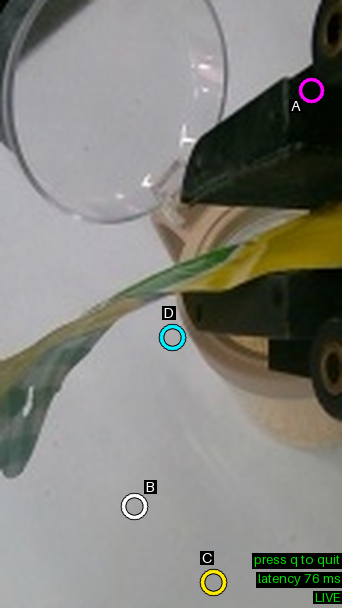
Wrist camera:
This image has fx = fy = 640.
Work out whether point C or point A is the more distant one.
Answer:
point C
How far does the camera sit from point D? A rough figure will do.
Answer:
around 0.32 m
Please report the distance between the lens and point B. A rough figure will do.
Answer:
around 0.29 m
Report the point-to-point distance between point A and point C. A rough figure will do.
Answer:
around 0.23 m
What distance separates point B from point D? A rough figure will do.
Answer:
around 0.08 m
